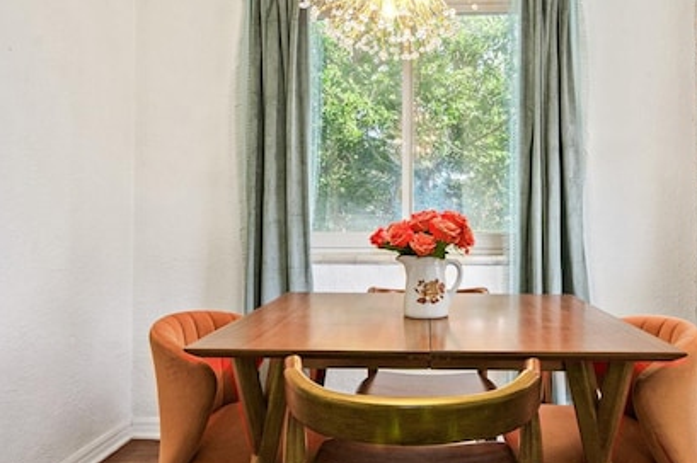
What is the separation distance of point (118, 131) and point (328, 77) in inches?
41.2

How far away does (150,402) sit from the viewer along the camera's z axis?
2.96 meters

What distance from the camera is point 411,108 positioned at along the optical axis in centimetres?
282

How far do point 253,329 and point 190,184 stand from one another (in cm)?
154

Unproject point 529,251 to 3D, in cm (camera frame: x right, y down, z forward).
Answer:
(85, 9, 256)

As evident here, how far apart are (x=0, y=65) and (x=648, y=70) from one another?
276 centimetres

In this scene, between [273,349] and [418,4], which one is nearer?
[273,349]

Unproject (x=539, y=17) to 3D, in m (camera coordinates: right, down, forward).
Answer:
(0.90, -1.01, 2.50)

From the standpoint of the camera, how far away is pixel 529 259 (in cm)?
257

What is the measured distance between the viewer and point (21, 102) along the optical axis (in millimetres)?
2134

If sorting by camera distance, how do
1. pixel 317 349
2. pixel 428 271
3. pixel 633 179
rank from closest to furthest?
pixel 317 349, pixel 428 271, pixel 633 179

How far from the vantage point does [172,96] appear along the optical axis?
2.91m

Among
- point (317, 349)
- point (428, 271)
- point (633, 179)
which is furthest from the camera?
point (633, 179)

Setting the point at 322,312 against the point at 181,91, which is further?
the point at 181,91

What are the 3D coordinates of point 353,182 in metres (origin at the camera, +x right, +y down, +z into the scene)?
(0.03, -0.25, 2.87)

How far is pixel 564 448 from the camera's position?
1.44 metres

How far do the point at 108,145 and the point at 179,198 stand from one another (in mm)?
414

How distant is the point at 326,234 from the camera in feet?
9.48

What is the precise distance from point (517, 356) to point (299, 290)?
5.18ft

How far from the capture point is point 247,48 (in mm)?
2773

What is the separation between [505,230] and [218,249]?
1444mm

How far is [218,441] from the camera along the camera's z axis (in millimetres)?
1618

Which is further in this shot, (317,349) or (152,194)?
(152,194)
